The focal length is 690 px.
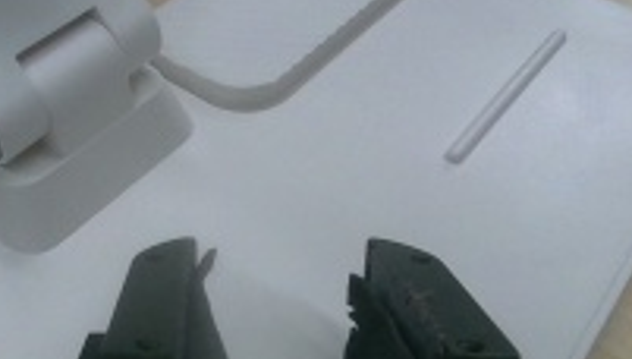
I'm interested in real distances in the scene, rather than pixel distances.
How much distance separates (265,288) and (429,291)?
4.3 centimetres

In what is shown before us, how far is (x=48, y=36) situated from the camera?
0.367 ft

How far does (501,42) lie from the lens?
17.3 centimetres

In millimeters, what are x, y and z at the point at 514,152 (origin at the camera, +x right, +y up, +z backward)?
(40, 5, -149)

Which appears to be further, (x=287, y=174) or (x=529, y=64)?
(x=529, y=64)

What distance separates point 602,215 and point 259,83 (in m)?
0.073

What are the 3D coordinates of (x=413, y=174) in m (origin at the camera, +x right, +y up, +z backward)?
(0.019, 0.001, -0.142)

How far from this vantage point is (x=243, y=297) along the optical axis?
0.385 feet

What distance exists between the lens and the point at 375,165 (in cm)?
14.2

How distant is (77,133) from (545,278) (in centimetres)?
8.7

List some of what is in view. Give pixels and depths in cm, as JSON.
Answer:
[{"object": "stem", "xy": [58, 99], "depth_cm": 11.2}]

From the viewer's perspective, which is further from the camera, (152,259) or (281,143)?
(281,143)

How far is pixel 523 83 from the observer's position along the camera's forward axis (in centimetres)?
16.4

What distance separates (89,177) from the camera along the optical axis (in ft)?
0.403

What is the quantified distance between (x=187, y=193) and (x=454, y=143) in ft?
0.186

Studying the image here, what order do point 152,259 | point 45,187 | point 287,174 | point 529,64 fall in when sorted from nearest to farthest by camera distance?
point 152,259 → point 45,187 → point 287,174 → point 529,64

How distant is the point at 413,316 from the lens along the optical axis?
7.9 cm

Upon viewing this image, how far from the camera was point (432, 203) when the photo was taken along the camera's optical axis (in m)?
0.137
